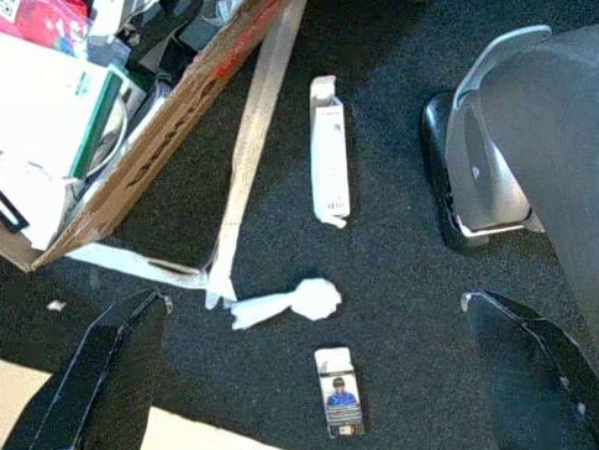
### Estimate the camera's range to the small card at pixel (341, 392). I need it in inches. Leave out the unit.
25.2

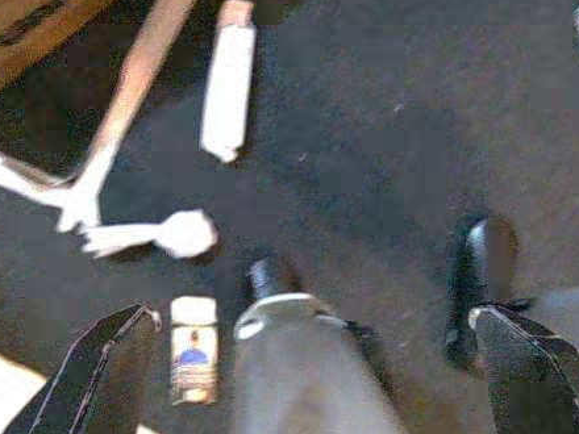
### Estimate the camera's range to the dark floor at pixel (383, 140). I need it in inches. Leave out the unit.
25.2

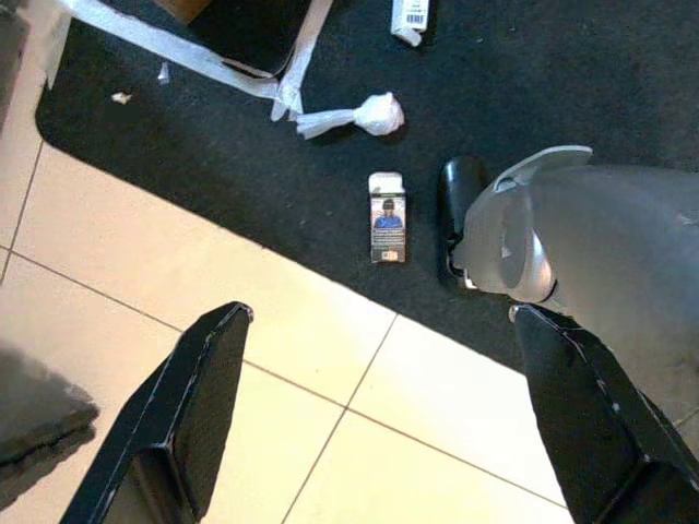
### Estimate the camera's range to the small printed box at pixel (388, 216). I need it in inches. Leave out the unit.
23.5

